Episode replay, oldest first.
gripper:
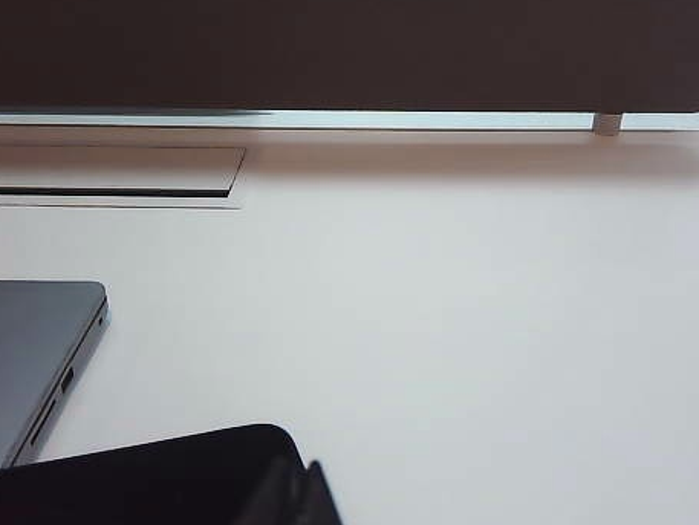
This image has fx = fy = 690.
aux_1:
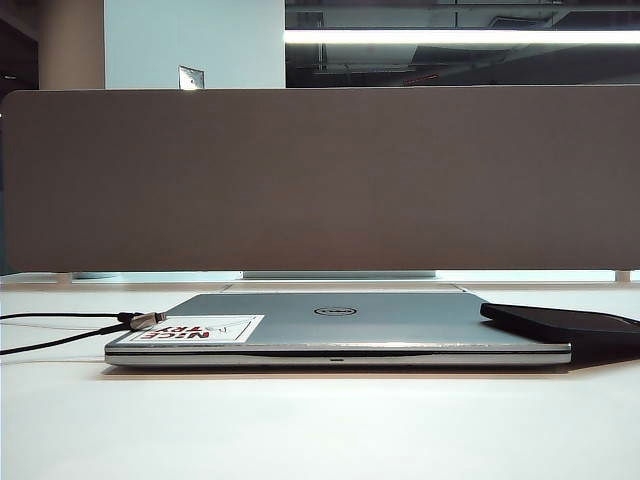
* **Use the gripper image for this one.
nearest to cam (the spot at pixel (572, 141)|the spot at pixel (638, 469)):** spot at pixel (638, 469)
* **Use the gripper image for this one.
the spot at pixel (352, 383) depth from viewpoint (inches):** 14
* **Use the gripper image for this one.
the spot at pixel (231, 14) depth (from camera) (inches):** 22
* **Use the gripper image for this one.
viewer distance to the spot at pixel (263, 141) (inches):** 24
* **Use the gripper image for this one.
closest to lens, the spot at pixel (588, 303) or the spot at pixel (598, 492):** spot at pixel (598, 492)
